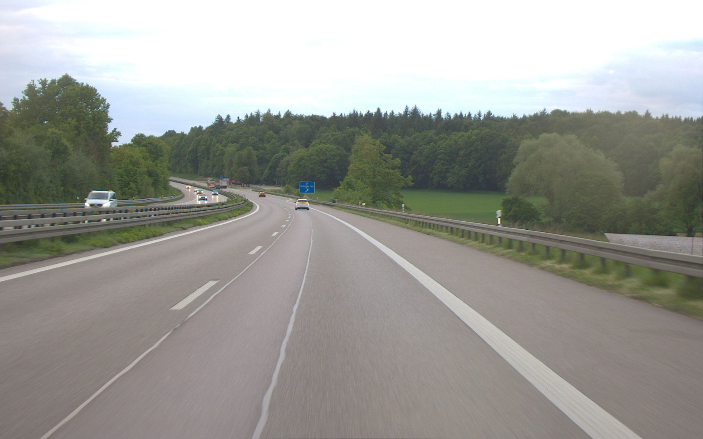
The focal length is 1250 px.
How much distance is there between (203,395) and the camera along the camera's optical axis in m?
9.56

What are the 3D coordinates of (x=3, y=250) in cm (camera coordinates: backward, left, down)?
(-3006, 828, 83)

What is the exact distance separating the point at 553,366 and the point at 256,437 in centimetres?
429

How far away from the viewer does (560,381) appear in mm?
10377

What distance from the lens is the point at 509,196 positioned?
1533 inches

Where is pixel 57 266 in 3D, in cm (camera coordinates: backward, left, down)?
(-2573, 598, 106)

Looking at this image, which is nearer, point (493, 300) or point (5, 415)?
point (5, 415)

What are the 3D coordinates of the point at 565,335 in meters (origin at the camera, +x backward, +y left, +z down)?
(-13.85, -2.39, 1.32)

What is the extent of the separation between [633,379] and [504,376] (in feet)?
3.61

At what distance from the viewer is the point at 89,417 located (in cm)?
854

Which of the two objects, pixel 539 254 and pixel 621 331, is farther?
pixel 539 254

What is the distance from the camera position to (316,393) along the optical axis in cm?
970

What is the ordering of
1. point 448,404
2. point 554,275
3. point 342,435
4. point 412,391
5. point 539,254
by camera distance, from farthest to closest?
point 539,254 > point 554,275 > point 412,391 > point 448,404 > point 342,435

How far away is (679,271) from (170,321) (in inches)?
358

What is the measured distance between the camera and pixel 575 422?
8.52 meters

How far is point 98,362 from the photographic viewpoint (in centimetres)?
1135

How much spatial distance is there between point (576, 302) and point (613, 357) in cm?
633

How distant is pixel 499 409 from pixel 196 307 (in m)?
8.65

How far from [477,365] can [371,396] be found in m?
2.18

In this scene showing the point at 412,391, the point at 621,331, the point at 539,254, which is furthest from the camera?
the point at 539,254

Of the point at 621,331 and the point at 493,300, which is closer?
the point at 621,331

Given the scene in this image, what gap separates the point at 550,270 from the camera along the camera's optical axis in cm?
2606

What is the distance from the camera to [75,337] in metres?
13.4
